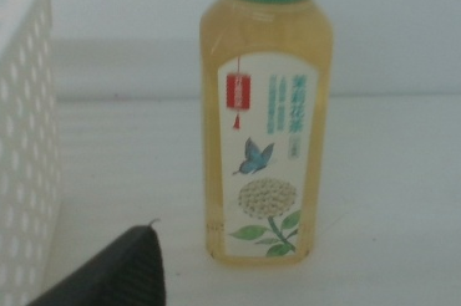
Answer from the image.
Estimate the left/right move needed to align the gripper with the bottle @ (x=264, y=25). (Unit: cm)
Answer:
2.4 centimeters left
How far ahead along the tool axis is the bottle from the TCP? (Unit: cm)
Answer:
13.3 centimeters
What vertical offset, in the gripper frame, lies between the bottle and the gripper's approach axis? (Unit: cm)
Answer:
2.5 centimeters up
